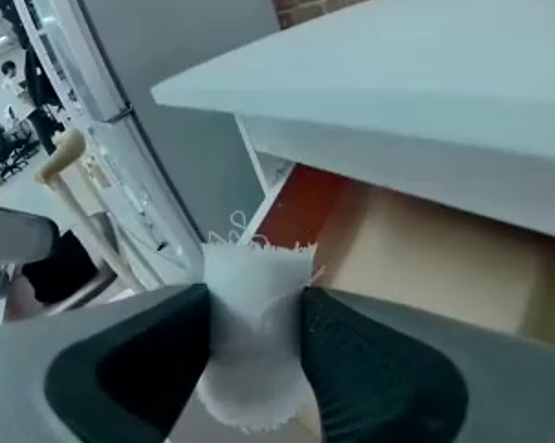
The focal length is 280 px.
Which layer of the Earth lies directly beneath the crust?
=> The mantle
In three-dimensional space, how far apart are the spot at (30,290) and the desk drawer at (464,257)? A rough figure will do.
=> Roughly 82 cm in a straight line.
Give me the direct distance from the spot at (158,293) to the spot at (275,205). A rough figure will do.
=> Just about 20 cm.
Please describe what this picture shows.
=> A gripper with two dark-padded fingers holds a frayed white item in front of an open drawer beneath a pale tabletop, with a room visible in the background at the left.
Find the distance between the desk drawer at (464,257) and the camera. A rough figure will do.
=> It's roughly 25 cm from the lens.
What's the camera's distance to the spot at (30,290)? A rough figure will do.
=> That's 53 cm.
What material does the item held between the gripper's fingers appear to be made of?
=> It appears to be made of a soft white fabric with frayed edges.
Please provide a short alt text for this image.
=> Gripper holding frayed white item near open drawer
